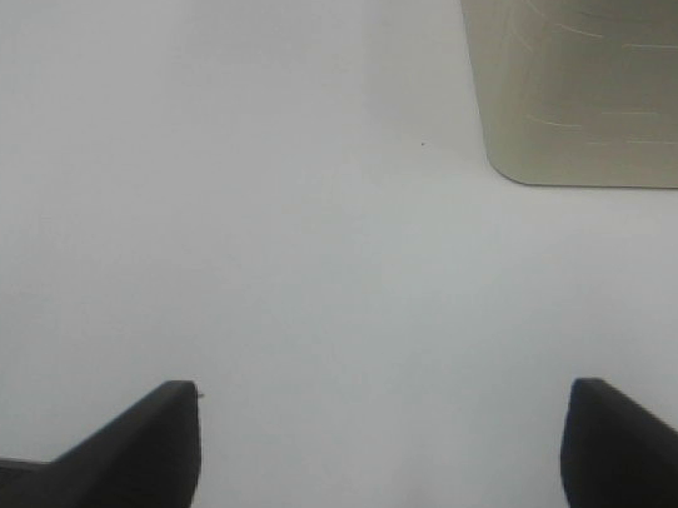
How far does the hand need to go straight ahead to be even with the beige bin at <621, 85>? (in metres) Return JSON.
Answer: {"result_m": 0.268}
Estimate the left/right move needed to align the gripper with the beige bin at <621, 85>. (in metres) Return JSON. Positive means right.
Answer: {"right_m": 0.142}
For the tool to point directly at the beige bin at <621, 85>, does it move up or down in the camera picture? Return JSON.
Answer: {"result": "up"}
